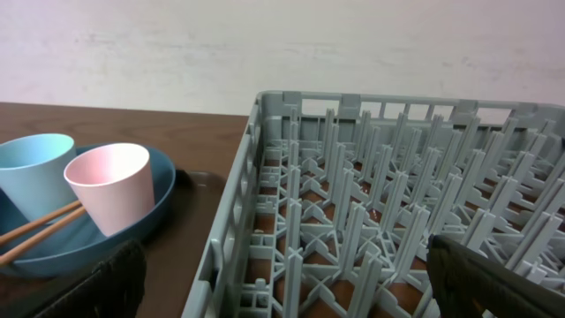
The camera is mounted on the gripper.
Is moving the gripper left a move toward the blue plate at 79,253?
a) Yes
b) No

a

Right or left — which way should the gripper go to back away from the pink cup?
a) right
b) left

a

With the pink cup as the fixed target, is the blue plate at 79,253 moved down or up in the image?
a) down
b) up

b

